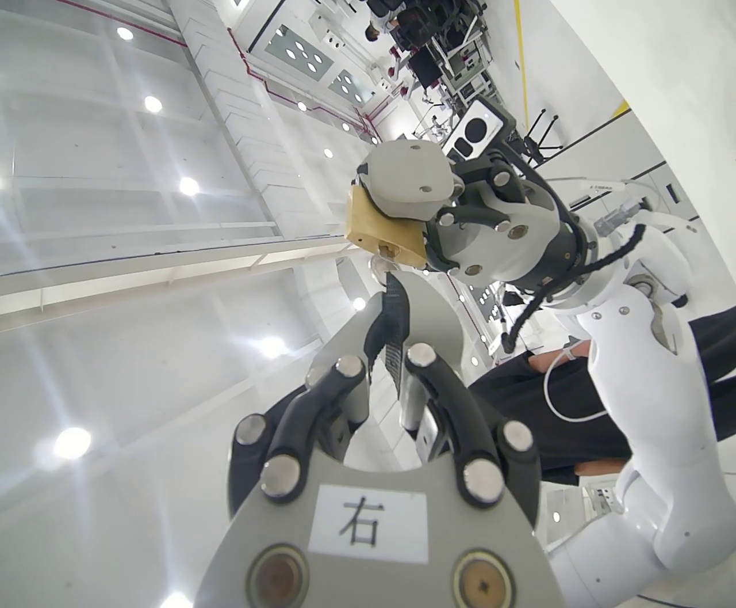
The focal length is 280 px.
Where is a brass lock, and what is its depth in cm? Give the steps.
Location: (381, 231)
Edges: (346, 208), (425, 258)
Size in pixels = sqrt((425 - 346)^2 + (258 - 208)^2) = 93 px
Actual size: about 5.8 cm
Depth = focal length * actual size / size in pixels = 280 * 5.8 / 93 = 17.5 cm
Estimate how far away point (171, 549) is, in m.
1.918
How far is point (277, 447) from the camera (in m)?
0.069
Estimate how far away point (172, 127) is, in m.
3.629
